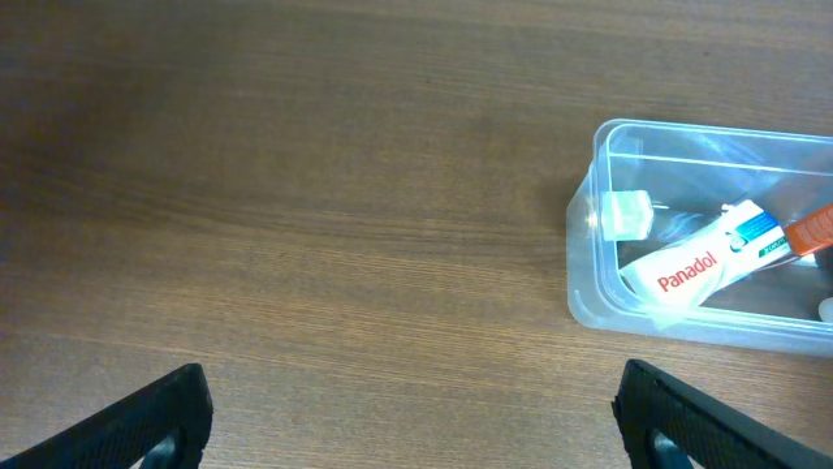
<question>Is the container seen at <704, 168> right of the gripper or left of it?</question>
<answer>right</answer>
<question>Along the line the hand is pointing, how far ahead of the fingertips does the container lie?</question>
<answer>about 23.2 cm</answer>
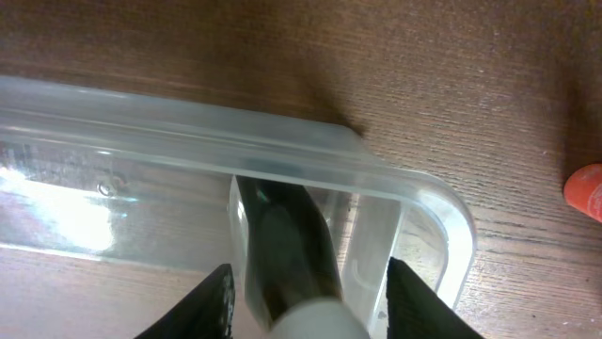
<question>Is the container seen at <122, 161> right of the gripper or left of it?</question>
<answer>left</answer>
<question>Along the line the hand is pointing, how far ahead of the fingertips does the container seen at <122, 161> lie?</question>
<answer>about 9.2 cm</answer>
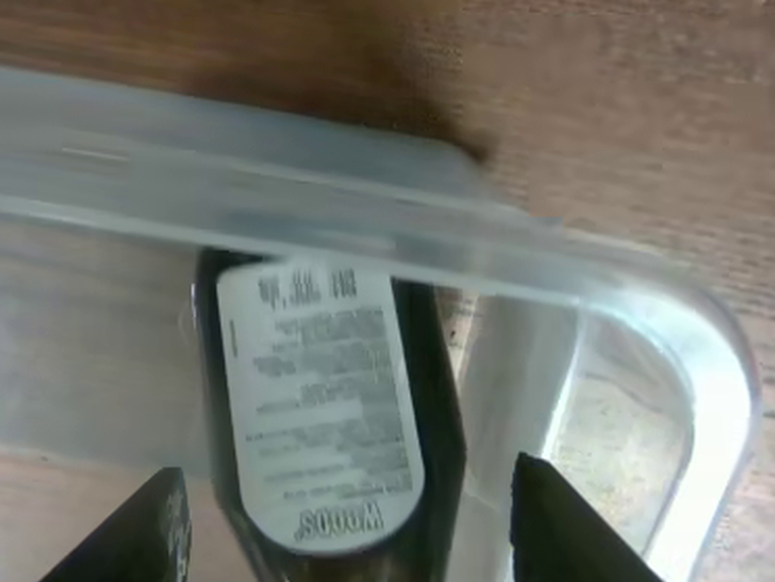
<question>Along the line the hand is pointing, how far ahead of the fingertips does the dark bottle seen at <336, 432> lie?</question>
<answer>about 3.0 cm</answer>
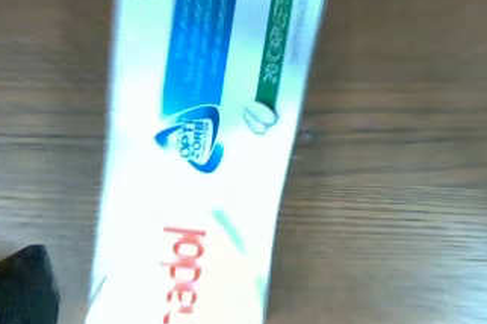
<question>Along the line the hand is pointing, how far ahead of the fingertips does the Panadol box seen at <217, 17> lie?</question>
<answer>about 4.4 cm</answer>
